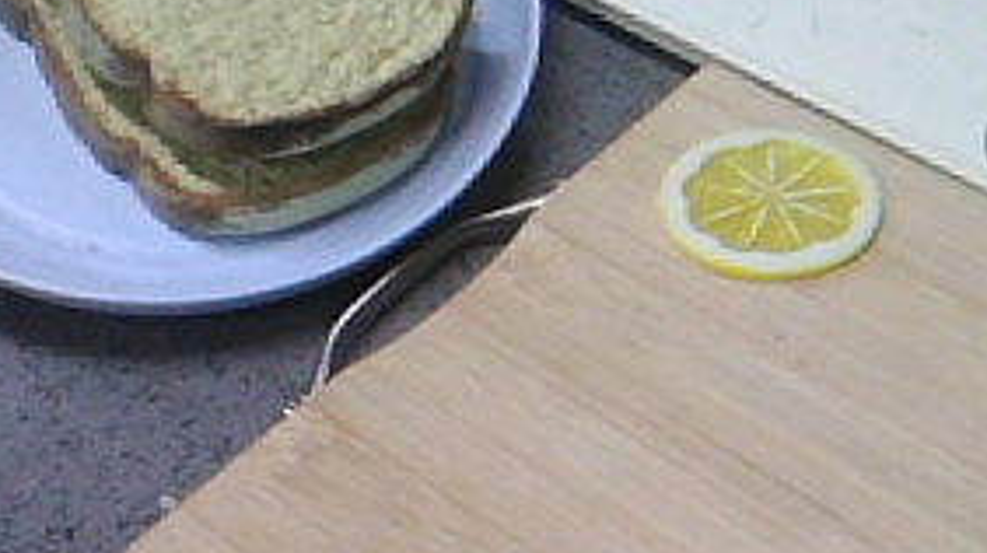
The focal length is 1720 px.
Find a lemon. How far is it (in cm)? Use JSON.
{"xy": [761, 201], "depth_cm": 46.7}
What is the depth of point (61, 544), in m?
0.44
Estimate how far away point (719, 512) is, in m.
0.41
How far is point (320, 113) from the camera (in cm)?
46.7
